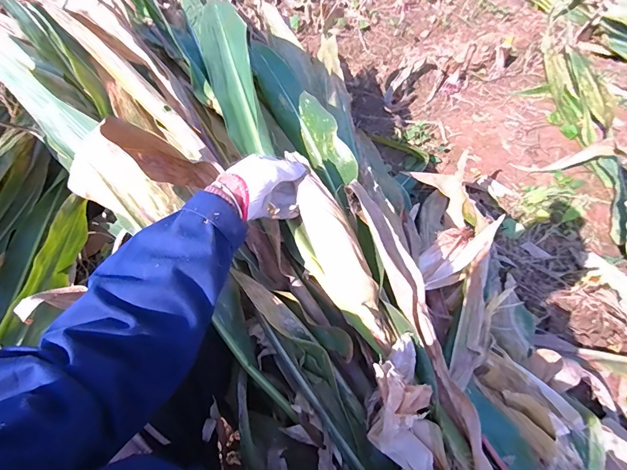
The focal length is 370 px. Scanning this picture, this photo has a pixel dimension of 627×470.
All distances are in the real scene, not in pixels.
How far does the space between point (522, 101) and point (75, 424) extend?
1.582 m

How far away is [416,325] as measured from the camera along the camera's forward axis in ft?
1.632

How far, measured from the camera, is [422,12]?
68.38 inches

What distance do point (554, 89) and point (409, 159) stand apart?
2.181 ft

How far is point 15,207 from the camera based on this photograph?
2.823 feet

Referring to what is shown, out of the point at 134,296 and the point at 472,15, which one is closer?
the point at 134,296

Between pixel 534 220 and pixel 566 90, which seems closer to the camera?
pixel 534 220

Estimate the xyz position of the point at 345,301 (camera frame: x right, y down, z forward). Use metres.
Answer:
(0.042, 0.091, 0.515)

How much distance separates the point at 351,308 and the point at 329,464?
0.197m

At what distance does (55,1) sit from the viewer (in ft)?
2.219

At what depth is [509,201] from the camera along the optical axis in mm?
1143

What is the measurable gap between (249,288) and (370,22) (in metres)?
1.554

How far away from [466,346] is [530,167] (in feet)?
2.798

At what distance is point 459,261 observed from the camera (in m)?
0.658

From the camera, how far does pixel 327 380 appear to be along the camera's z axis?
510 mm

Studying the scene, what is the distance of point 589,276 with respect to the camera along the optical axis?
993 mm

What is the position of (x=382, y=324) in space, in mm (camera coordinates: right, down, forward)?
(91, 121, 511)

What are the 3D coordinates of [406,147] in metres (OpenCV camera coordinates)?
(0.285, -0.274, 1.200)

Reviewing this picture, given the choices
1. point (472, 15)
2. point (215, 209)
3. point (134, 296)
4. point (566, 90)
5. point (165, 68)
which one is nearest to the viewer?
point (134, 296)

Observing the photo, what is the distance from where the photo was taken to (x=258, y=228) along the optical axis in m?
0.577

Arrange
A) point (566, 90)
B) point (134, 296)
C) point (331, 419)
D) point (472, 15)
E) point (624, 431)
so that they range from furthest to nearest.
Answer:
point (472, 15), point (566, 90), point (624, 431), point (331, 419), point (134, 296)

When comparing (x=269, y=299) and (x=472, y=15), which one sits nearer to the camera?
(x=269, y=299)

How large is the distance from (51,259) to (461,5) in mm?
1914
